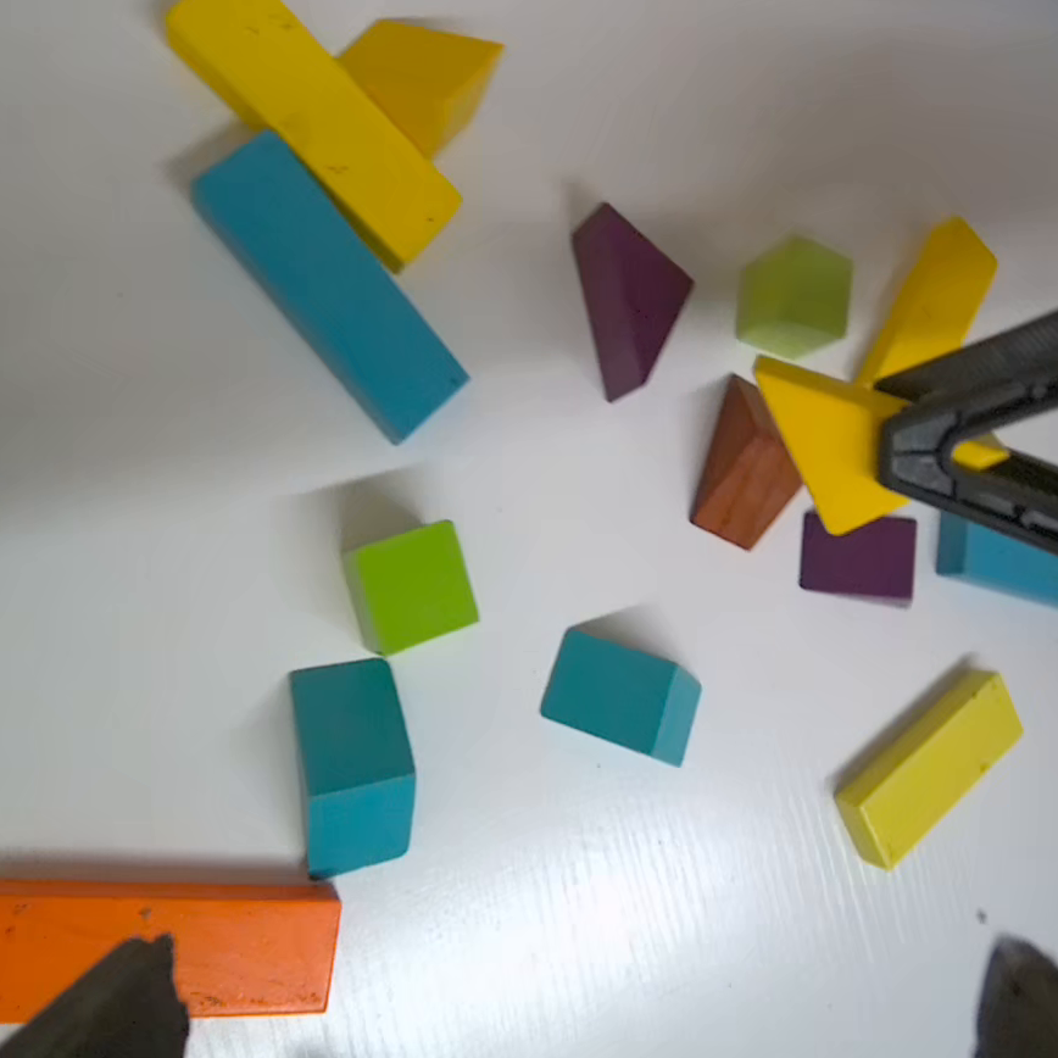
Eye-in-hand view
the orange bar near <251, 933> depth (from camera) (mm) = 221
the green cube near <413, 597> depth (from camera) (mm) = 230
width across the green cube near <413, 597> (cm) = 3
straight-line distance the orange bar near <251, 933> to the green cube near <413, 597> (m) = 0.09
